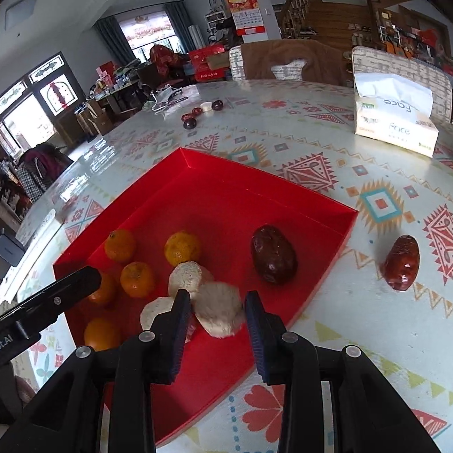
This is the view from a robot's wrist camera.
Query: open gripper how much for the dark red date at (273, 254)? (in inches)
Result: approx. 1.3 inches
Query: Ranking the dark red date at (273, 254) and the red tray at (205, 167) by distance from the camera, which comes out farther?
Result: the red tray
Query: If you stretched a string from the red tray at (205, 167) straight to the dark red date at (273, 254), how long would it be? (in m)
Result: approx. 0.162 meters
